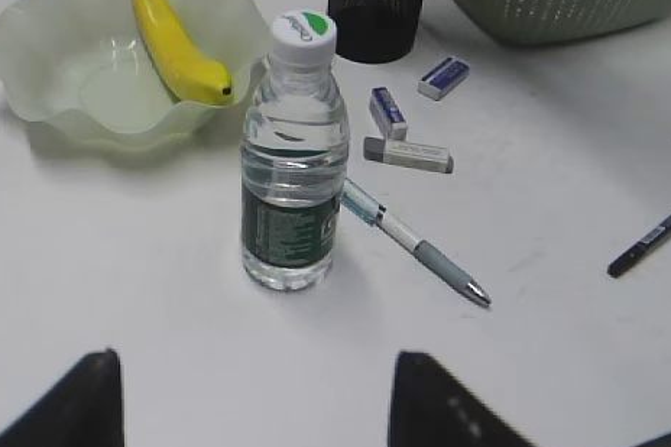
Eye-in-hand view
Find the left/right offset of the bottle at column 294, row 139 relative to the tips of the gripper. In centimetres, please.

right by 2.3 centimetres

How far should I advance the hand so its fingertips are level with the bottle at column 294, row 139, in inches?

9.5 inches

